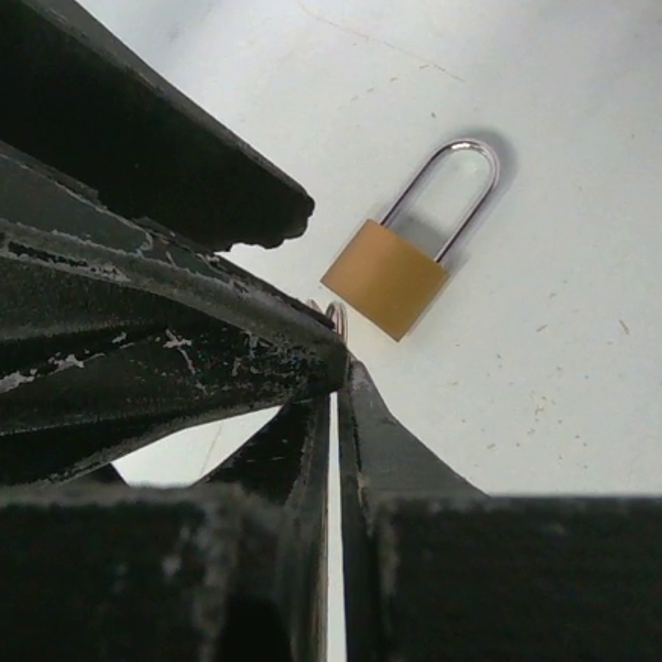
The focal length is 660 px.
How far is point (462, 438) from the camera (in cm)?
32.1
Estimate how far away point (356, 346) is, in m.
0.356
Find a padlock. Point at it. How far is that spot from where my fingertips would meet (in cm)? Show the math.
Where the fingertips would meet: pixel (335, 375), depth ~ 14.9 cm
Padlock: pixel (383, 275), depth ~ 34.5 cm
Ahead = object depth - fingertip depth = 34.5 - 14.9 = 19.6 cm
Right of the fingertips ~ 2.4 cm
Down from the fingertips ~ -3.0 cm
Straight-line distance = sqrt(ahead**2 + right**2 + down**2) = sqrt(19.6**2 + 2.4**2 + (-3.0)**2) = 20.0 cm
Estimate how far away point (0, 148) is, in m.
0.073
